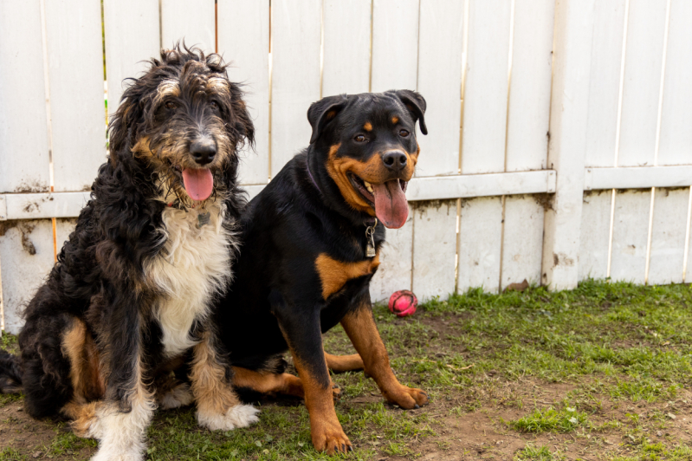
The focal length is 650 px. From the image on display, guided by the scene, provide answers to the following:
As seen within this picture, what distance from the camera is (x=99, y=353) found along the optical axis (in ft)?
9.62

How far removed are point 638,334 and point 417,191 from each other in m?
1.74

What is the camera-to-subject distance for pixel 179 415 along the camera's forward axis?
130 inches

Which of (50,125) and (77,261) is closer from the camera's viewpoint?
(77,261)

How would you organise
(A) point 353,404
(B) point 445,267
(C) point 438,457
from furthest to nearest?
(B) point 445,267, (A) point 353,404, (C) point 438,457

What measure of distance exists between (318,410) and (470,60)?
9.67 ft

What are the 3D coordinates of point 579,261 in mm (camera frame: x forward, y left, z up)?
(5323, -1873, -246)

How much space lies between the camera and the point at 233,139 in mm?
2806

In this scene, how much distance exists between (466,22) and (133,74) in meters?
2.36

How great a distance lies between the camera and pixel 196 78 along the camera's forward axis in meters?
2.61

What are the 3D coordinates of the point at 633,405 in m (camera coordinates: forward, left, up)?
(3.37, -1.45, -0.88)

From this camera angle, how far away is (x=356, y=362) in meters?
3.82

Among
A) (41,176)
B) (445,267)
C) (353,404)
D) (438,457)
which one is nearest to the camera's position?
(438,457)

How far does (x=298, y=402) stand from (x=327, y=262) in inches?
35.7

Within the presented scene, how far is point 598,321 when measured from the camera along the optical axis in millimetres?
4602

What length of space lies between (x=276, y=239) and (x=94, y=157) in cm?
168

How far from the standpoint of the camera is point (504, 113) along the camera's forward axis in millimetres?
4930

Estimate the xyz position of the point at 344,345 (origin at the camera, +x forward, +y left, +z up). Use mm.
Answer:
(4329, 13, -761)

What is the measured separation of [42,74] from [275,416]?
252cm

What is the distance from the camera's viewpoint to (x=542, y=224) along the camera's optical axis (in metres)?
5.21

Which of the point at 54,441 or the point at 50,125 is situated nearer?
the point at 54,441

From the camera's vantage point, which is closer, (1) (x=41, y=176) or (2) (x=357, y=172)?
(2) (x=357, y=172)

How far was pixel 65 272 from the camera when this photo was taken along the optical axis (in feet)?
9.72
